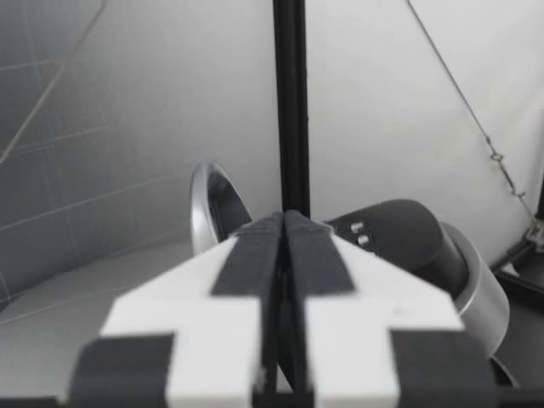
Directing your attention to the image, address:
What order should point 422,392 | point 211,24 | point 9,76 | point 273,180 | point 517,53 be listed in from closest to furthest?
point 422,392 → point 9,76 → point 211,24 → point 273,180 → point 517,53

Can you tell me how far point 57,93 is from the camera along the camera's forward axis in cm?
34.0

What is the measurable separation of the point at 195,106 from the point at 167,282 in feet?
1.134

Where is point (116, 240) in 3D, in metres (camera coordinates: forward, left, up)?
(0.403, 0.127, -0.030)

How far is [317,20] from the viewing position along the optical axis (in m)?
0.446

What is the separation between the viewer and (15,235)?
35.1cm

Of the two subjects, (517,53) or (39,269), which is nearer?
(39,269)

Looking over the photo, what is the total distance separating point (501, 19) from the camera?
0.612m

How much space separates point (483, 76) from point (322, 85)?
0.252 meters

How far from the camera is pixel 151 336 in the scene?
0.061 m

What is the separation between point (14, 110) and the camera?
0.327m

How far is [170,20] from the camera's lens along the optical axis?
0.372 metres

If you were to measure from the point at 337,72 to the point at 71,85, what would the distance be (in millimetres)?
230

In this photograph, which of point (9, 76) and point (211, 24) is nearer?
point (9, 76)

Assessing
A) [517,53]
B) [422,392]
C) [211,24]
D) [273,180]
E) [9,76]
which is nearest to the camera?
[422,392]

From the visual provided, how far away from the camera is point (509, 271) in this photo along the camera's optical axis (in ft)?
2.484

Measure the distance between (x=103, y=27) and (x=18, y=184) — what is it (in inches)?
4.47

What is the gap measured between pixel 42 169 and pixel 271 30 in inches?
7.89

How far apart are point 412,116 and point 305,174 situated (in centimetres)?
15.8

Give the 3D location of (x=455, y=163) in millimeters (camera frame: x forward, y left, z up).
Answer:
(644, -198, 44)

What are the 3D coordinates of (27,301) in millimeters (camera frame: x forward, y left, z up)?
(349, 168, -65)

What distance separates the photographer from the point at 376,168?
556 millimetres
